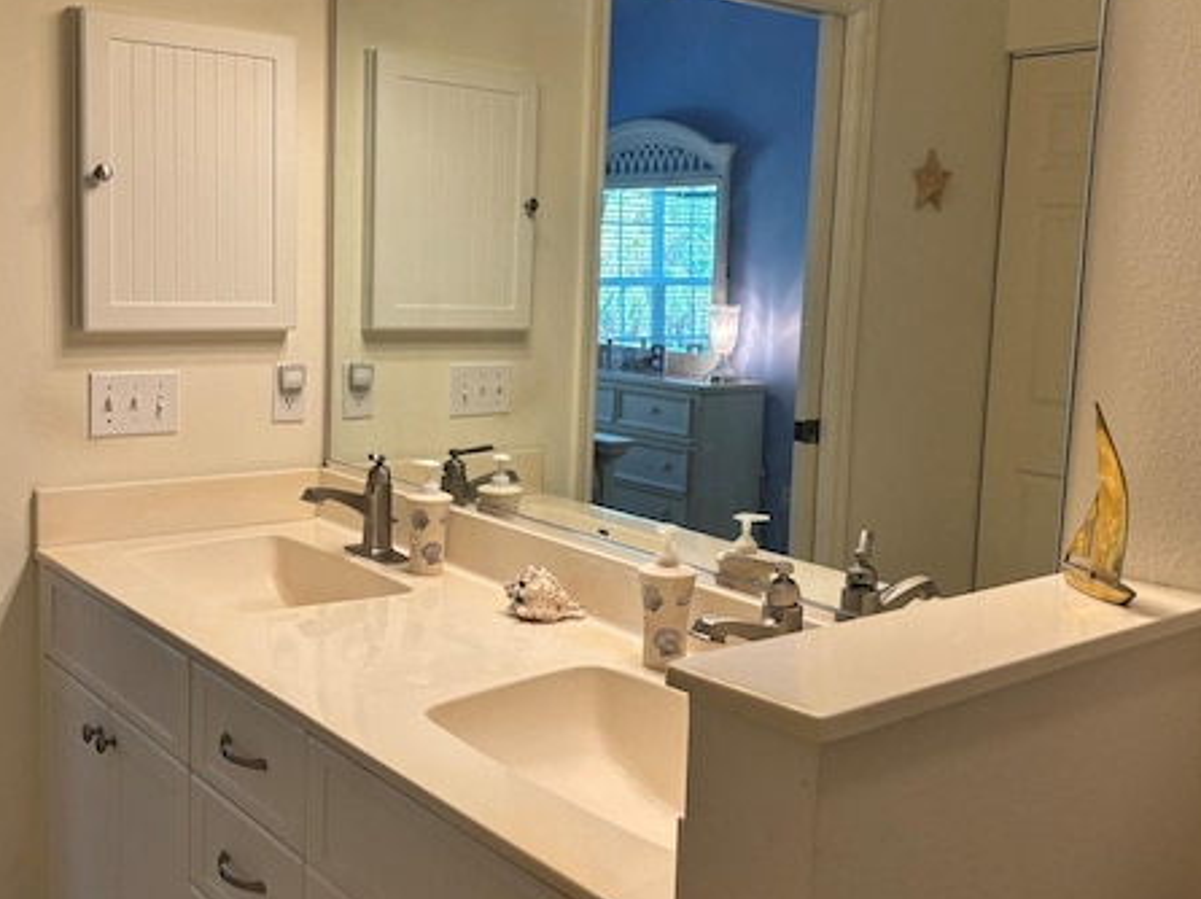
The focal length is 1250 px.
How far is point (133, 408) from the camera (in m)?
2.24
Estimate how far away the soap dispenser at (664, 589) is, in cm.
156.7
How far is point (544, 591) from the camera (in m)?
1.80
